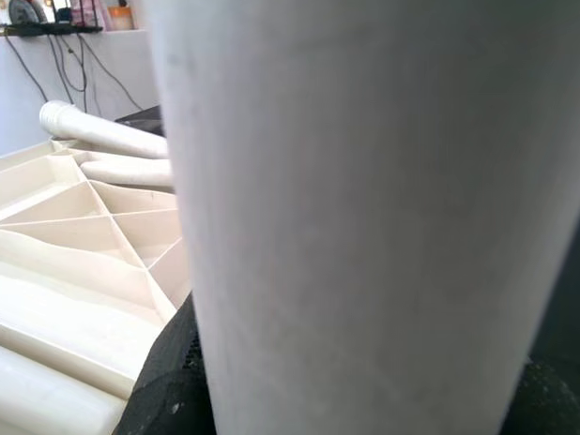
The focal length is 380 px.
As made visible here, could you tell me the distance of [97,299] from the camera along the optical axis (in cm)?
23.4

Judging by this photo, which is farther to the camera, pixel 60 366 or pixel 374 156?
pixel 60 366

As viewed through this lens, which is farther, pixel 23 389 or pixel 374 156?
pixel 23 389

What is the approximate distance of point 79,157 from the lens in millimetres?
407

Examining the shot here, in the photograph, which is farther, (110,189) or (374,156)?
(110,189)

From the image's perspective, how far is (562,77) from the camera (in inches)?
1.67

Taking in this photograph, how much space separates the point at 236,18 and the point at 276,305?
3.5cm

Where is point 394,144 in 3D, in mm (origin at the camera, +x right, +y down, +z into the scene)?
(12, -8, 42)

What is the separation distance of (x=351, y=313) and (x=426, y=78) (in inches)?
1.18

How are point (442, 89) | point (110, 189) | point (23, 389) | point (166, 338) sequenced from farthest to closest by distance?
point (110, 189) > point (23, 389) > point (166, 338) > point (442, 89)

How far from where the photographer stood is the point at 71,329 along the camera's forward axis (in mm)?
211

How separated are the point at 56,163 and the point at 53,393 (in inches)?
12.37

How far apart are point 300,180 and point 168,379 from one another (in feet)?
0.136

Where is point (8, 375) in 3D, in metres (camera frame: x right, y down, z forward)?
(-0.127, 0.071, 0.171)

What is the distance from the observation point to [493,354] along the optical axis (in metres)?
0.057

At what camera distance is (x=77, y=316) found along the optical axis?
22.1 cm

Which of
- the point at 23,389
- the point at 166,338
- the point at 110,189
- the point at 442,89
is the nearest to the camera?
the point at 442,89

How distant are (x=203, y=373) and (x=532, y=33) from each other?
0.065 m

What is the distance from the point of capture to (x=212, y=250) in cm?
5.3

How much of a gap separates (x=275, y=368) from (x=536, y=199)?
43 millimetres

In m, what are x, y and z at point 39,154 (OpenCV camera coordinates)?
(-0.294, -0.074, 0.441)

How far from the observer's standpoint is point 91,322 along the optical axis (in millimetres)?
216

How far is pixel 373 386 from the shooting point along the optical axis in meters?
0.055
